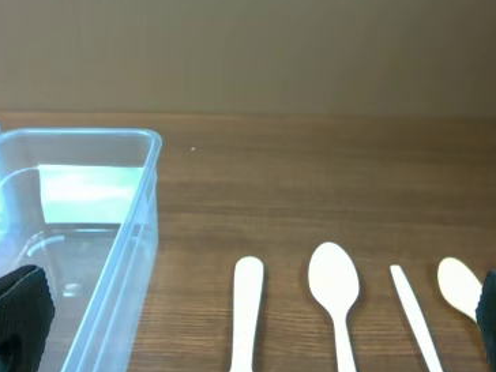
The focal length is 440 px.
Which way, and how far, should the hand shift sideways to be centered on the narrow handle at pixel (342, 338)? 5.2 cm right.
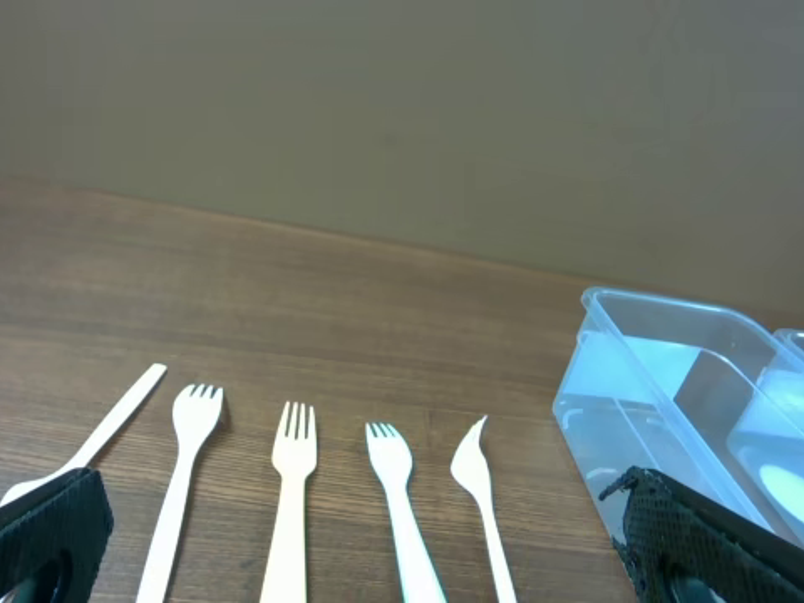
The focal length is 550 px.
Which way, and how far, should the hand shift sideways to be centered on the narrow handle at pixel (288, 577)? 3.8 cm left.
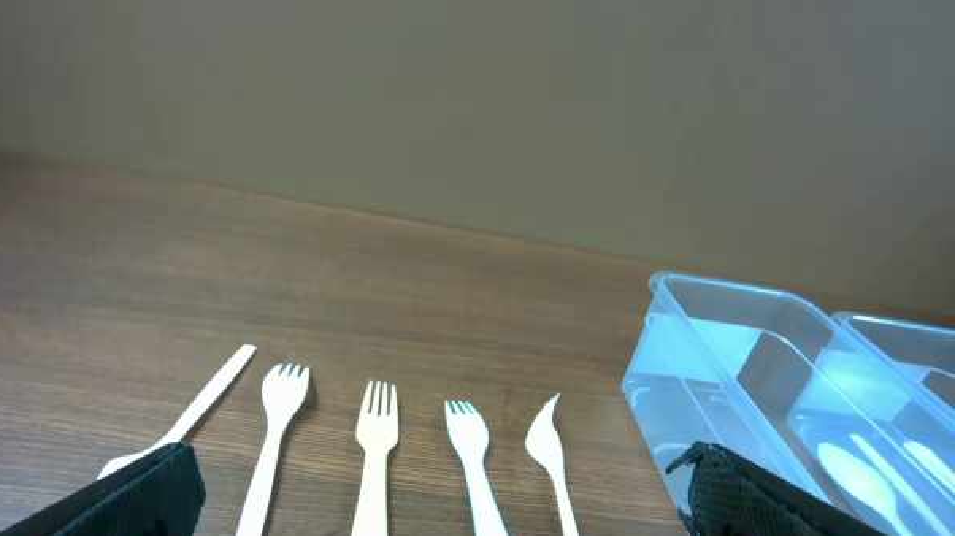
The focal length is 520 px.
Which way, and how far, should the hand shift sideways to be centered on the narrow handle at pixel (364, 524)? 4.3 cm left.
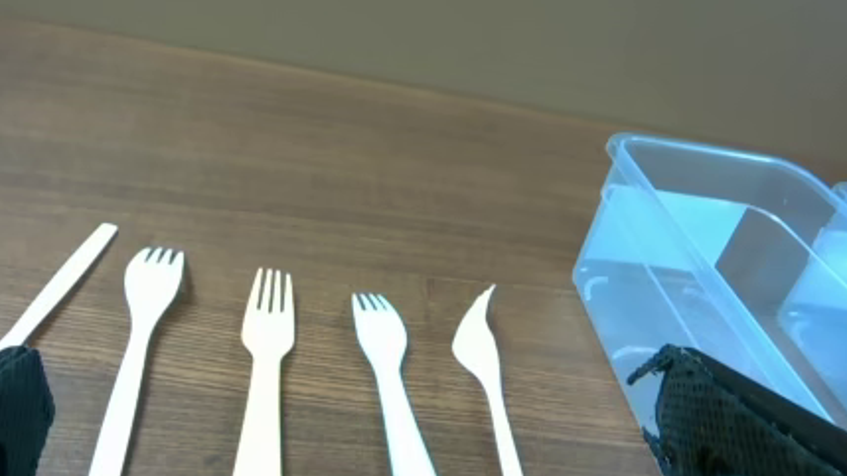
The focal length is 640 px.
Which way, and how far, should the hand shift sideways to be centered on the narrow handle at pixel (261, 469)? 3.8 cm left.
